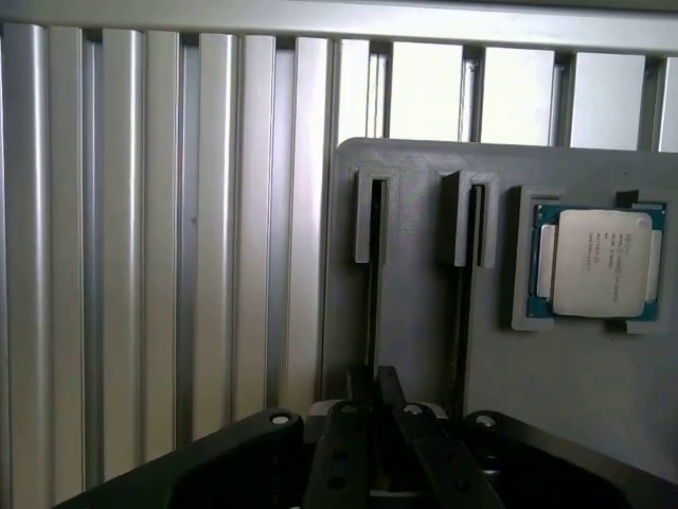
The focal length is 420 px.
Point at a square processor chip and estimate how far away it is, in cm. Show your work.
Pixel: (598, 261)
Edge pixels: (532, 260), (657, 265)
Apparent size = √((657 - 532)² + (265 - 260)²) = 125 px
Actual size ≈ 5.0 cm
Depth = focal length × actual size / apparent size = 420 × 5.0 / 125 = 16.8 cm
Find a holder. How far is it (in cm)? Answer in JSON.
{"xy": [412, 350], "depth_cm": 17.7}
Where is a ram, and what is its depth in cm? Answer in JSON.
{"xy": [373, 309], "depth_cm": 16.9}
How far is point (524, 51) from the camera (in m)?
0.177
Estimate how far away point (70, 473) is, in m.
0.185
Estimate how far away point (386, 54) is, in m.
0.179
